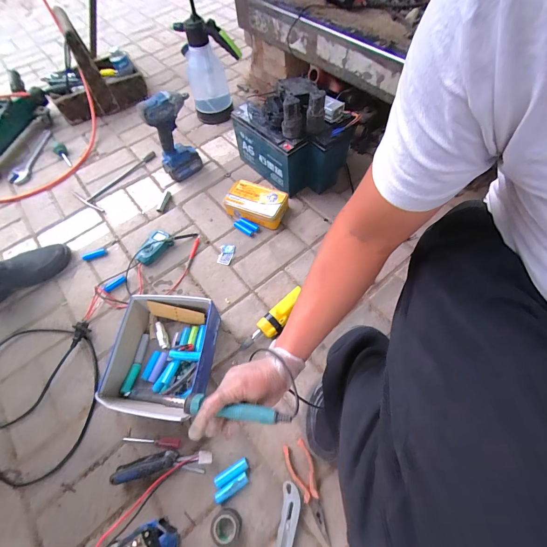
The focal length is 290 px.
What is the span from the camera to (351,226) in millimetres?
354

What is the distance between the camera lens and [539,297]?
0.278 m

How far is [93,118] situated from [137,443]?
1.137m

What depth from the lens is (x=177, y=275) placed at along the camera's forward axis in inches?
30.21

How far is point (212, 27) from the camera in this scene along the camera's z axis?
32.78 inches

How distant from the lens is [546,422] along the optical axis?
0.699 feet

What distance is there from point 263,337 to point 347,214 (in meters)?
0.393

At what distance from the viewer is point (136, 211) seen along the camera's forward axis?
35.12 inches

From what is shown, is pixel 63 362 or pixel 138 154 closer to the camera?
pixel 63 362

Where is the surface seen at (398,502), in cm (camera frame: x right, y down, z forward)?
(9.4, 17.2, 21.5)

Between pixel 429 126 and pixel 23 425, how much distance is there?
2.865 feet

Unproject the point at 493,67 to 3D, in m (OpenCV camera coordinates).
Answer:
(0.120, -0.113, 0.157)

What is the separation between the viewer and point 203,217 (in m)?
0.868

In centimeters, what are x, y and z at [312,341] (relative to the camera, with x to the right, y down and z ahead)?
(5.4, 9.3, 39.1)

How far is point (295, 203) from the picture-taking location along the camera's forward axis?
33.91 inches

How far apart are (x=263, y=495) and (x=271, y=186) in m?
0.784

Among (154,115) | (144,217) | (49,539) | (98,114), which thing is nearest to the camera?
(49,539)

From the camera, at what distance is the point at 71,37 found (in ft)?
3.184

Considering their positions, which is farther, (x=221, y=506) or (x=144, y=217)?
(x=144, y=217)

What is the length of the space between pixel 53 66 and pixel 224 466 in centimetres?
188.3

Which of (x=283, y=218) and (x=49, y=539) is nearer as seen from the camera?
(x=49, y=539)

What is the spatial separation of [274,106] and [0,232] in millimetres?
913

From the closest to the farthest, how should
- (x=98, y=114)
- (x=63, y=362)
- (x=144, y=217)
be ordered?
(x=63, y=362) < (x=144, y=217) < (x=98, y=114)
